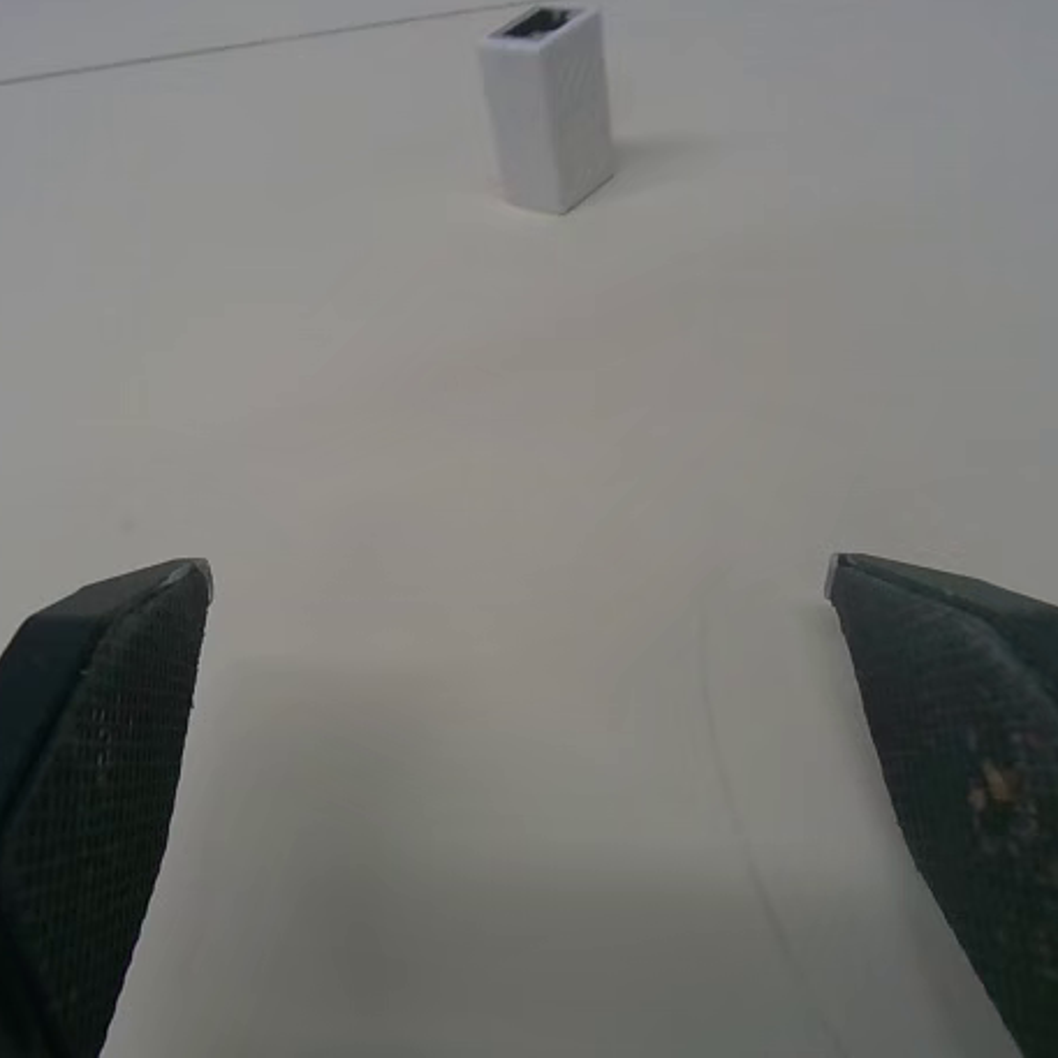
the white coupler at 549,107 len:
5 cm
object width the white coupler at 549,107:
3 cm
